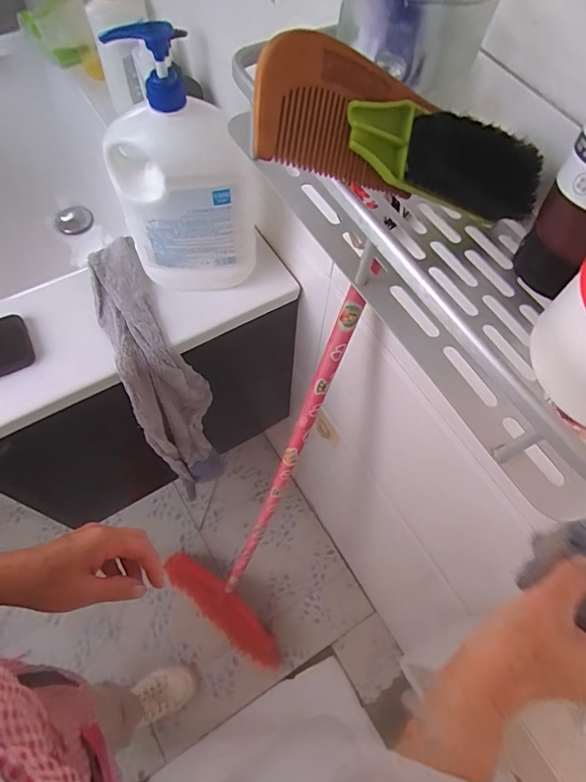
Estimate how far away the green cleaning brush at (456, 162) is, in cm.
23.7
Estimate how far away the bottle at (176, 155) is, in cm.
51.7
